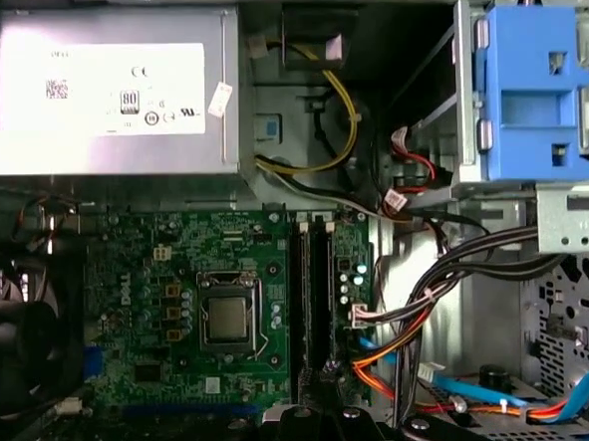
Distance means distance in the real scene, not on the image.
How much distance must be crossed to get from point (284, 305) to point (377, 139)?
16.1cm

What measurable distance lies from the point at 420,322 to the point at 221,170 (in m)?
0.18

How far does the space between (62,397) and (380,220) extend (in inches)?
10.30

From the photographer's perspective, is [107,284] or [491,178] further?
[107,284]

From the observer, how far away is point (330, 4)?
0.19 metres

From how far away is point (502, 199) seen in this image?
27.8 cm

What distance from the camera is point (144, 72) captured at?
0.19 meters

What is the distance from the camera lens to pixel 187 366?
32.0cm

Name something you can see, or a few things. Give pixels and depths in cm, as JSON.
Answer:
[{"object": "processor socket", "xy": [227, 319], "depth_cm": 31.7}, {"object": "power supply", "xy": [108, 92], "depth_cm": 18.7}, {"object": "blue drive bracket", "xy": [535, 98], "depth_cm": 18.5}]

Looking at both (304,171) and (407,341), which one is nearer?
(407,341)

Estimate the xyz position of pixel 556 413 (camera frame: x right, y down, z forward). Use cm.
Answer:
(16.7, 12.3, 24.5)

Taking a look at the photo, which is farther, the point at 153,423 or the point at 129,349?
the point at 129,349

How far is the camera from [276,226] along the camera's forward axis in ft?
1.08

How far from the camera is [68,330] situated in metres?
0.26

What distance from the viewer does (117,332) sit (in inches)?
12.58

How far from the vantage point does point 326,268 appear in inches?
12.67

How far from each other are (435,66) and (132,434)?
1.037 feet

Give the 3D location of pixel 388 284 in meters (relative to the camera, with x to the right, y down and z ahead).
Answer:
(0.082, 0.056, 0.343)
